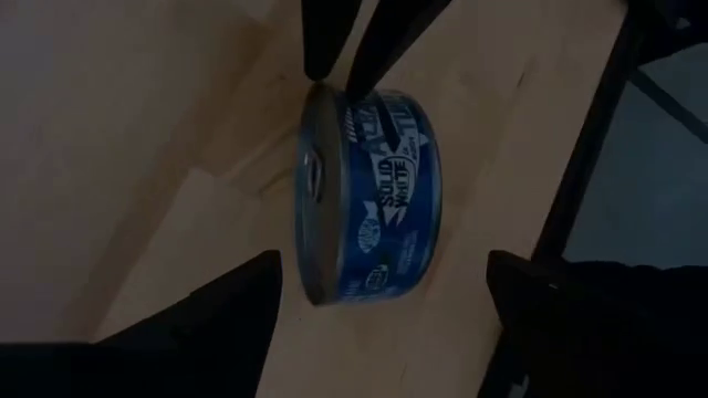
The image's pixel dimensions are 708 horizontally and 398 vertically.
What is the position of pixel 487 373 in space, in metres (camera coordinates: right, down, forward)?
(0.076, 0.099, 0.206)

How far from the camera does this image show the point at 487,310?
208 millimetres

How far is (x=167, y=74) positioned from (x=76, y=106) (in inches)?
1.56

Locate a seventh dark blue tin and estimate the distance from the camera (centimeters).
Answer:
[371, 198], 10.0 centimeters

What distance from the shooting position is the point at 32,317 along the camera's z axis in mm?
147

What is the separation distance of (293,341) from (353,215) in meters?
0.105

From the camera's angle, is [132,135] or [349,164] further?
[132,135]

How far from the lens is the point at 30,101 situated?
149mm

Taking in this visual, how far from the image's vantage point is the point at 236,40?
174mm

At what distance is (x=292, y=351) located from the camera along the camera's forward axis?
17.6 cm

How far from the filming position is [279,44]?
0.589 ft

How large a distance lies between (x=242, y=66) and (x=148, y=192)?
74mm

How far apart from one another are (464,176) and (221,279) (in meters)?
0.161

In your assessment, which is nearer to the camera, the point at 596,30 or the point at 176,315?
the point at 176,315

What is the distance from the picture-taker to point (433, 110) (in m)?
0.203

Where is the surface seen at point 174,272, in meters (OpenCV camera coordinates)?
(-0.083, 0.032, 0.162)

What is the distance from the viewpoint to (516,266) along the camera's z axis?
0.092 m

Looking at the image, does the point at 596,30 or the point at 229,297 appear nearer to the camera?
the point at 229,297
